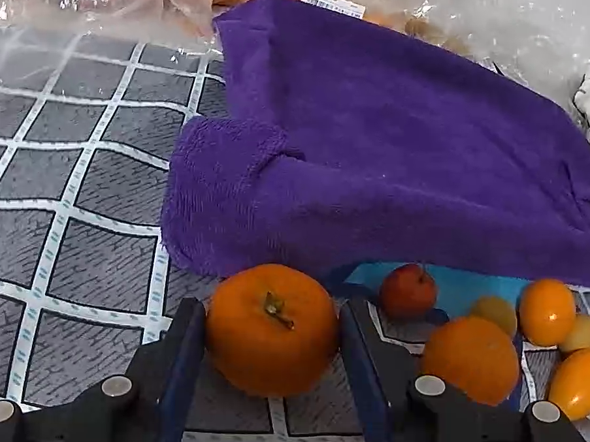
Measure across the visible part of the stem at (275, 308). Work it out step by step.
Actual span ~ 1.1 cm
Endpoints: (264, 297), (293, 326)
Span in pixels = sqrt((293 - 264)**2 + (326 - 297)**2) = 41 px
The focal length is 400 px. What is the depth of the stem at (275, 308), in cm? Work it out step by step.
Depth = focal length * actual span / span in pixels = 400 * 1.1 / 41 = 10.7 cm
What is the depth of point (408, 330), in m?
0.156
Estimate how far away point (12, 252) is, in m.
0.128
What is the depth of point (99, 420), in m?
0.064
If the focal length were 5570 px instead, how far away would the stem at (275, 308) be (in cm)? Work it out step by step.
Depth = focal length * actual span / span in pixels = 5570 * 1.1 / 41 = 149.4 cm
